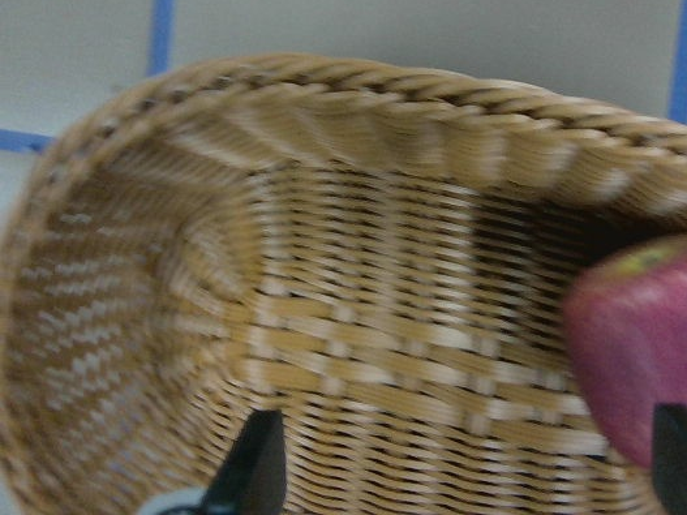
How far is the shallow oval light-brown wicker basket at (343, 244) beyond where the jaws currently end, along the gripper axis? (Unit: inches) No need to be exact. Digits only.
4

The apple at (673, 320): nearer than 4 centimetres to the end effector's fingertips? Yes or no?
no

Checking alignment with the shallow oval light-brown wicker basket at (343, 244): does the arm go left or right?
left

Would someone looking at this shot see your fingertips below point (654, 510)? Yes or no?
no

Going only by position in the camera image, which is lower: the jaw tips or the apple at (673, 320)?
the jaw tips

